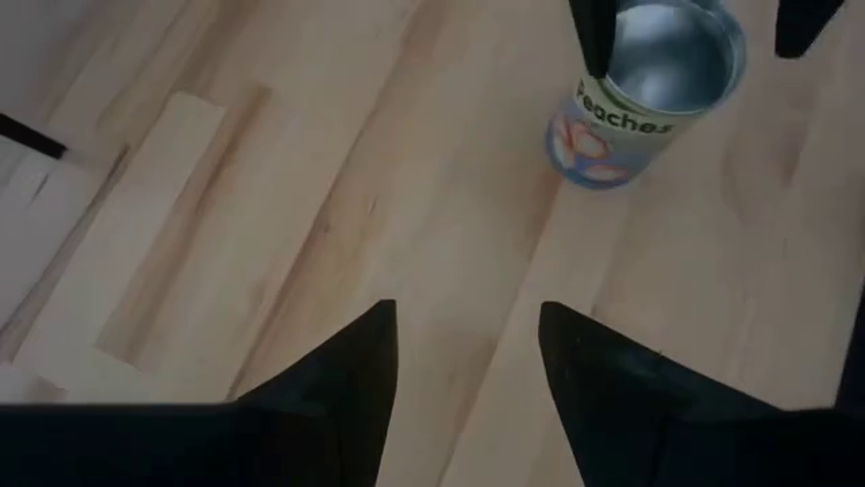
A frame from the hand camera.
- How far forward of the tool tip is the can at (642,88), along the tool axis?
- 118 mm
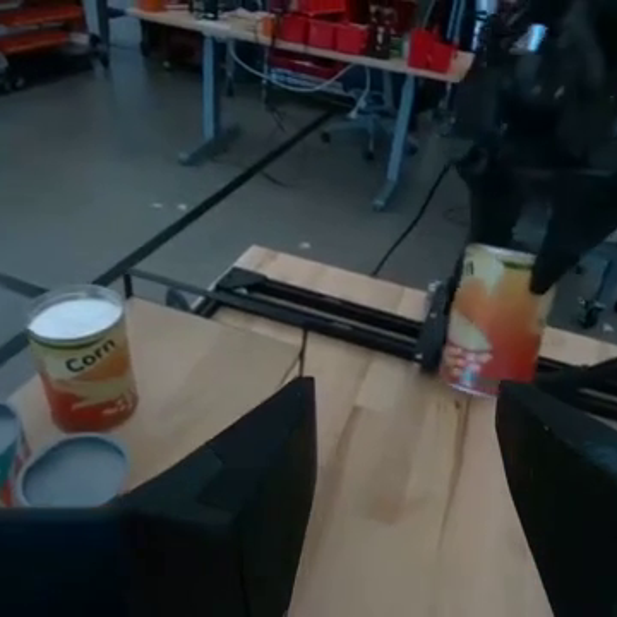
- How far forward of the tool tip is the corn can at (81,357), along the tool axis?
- 263 mm
